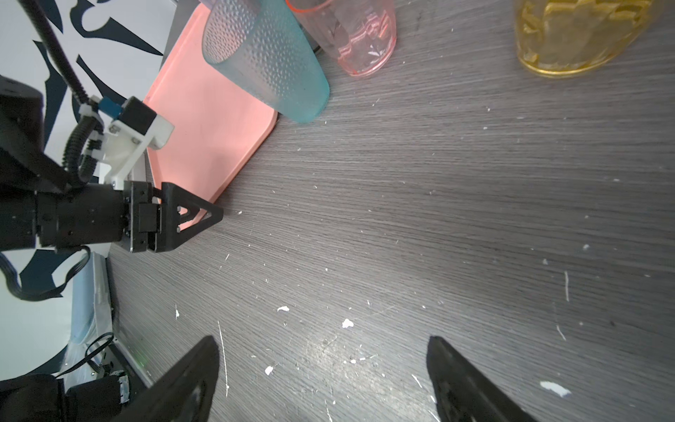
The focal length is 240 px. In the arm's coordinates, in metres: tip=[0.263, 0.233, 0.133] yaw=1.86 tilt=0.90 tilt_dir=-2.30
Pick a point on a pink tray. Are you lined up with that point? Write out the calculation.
Pink tray: at (223, 123)
Spot straight below the gripper: (401, 313)
Offset right in the image: about -0.251 m
Offset up in the image: about 0.249 m
Image right, in the arm's axes = (cos(yaw), sin(yaw)) = (cos(1.86), sin(1.86)) = (-0.285, 0.958)
Image up, in the arm's axes = (-sin(yaw), cos(yaw)) = (-0.958, -0.285)
Move = offset right * image right + offset up * image up = -0.251 * (-0.285, 0.958) + 0.249 * (-0.958, -0.285) = (-0.167, -0.311) m
Target = tip + move = (0.263, 0.233) + (-0.167, -0.311) = (0.096, -0.078) m
Distance to move = sqrt((-0.167)^2 + (-0.311)^2) = 0.353 m
Lined up (within 0.02 m)? 0.353 >= 0.02, so no
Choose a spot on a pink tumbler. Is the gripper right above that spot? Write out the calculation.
Pink tumbler: at (352, 27)
Spot straight below the gripper: (401, 313)
Offset right in the image: about -0.005 m
Offset up in the image: about 0.216 m
Image right, in the arm's axes = (cos(yaw), sin(yaw)) = (cos(1.86), sin(1.86)) = (-0.285, 0.958)
Image up, in the arm's axes = (-sin(yaw), cos(yaw)) = (-0.958, -0.285)
Move = offset right * image right + offset up * image up = -0.005 * (-0.285, 0.958) + 0.216 * (-0.958, -0.285) = (-0.206, -0.066) m
Target = tip + move = (0.263, 0.233) + (-0.206, -0.066) = (0.057, 0.167) m
Distance to move = sqrt((-0.206)^2 + (-0.066)^2) = 0.216 m
Lined up (within 0.02 m)? 0.216 >= 0.02, so no
